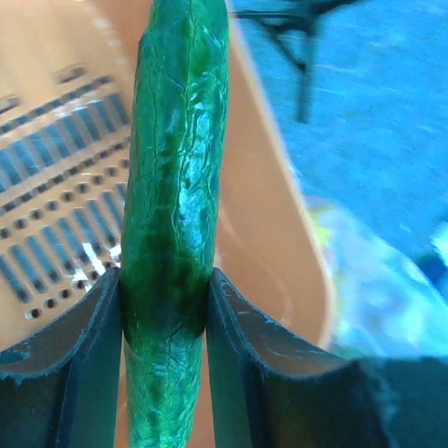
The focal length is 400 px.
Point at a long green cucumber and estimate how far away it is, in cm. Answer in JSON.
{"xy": [181, 97], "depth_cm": 10.8}
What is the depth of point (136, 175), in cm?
11.7
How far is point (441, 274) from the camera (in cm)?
62.1
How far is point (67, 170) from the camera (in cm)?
36.5
